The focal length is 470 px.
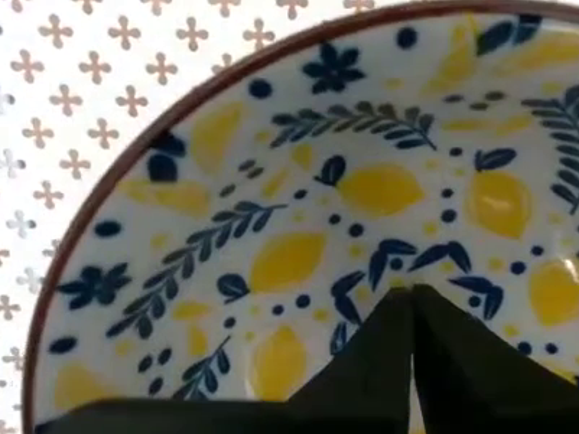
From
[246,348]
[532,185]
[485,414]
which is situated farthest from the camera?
[246,348]

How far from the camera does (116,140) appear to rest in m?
0.130

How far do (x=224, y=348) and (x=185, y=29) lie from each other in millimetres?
86

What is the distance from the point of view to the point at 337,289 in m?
0.134

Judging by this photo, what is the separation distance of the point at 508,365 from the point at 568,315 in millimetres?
81

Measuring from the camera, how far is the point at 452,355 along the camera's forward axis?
6.9cm

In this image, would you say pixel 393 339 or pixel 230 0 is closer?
pixel 393 339

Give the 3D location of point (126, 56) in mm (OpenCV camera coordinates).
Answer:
(-40, -40, 124)

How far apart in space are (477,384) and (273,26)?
0.096m

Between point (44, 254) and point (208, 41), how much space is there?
0.246ft

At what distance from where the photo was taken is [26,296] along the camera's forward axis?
5.67 inches

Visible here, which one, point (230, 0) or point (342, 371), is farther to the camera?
point (230, 0)

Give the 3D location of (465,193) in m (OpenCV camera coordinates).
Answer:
(0.048, -0.006, 0.122)

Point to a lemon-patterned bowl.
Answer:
[445,209]

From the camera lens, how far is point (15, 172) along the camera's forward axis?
5.33 inches

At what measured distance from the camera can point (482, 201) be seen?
0.123 meters

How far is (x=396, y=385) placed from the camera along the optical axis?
59 millimetres

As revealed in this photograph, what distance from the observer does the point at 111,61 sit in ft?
0.410
